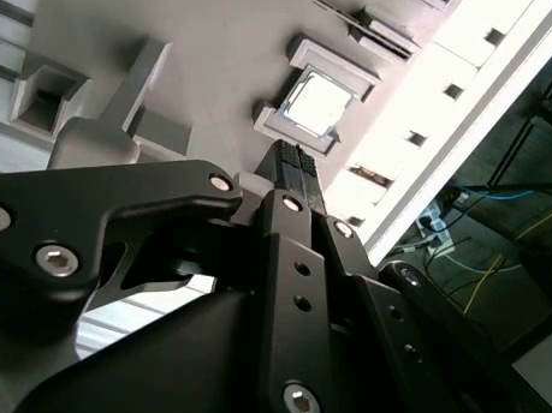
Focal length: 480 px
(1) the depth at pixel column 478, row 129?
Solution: 33.7 cm.
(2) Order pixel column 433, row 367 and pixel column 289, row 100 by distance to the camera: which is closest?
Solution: Pixel column 433, row 367.
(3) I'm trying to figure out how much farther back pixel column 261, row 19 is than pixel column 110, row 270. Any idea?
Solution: 18.5 cm.
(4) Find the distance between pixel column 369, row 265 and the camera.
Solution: 12.3 cm.
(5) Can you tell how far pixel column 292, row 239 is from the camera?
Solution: 11.2 cm.
